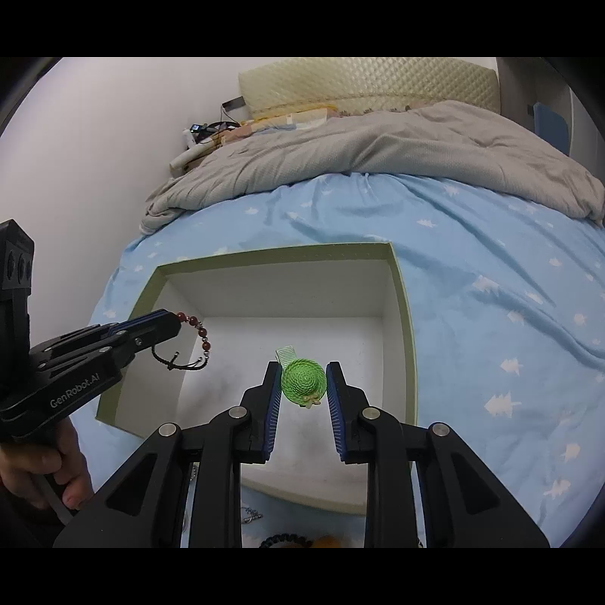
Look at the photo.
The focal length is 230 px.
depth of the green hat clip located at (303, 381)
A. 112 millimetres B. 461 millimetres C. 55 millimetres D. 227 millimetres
A
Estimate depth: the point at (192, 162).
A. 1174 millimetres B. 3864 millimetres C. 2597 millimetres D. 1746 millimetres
A
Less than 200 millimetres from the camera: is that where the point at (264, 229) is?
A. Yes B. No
B
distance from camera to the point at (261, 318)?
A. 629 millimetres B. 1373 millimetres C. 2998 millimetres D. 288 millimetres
D
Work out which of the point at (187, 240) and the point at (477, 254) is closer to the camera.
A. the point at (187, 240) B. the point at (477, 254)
B
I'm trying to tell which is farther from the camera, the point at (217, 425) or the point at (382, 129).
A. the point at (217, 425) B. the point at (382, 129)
B
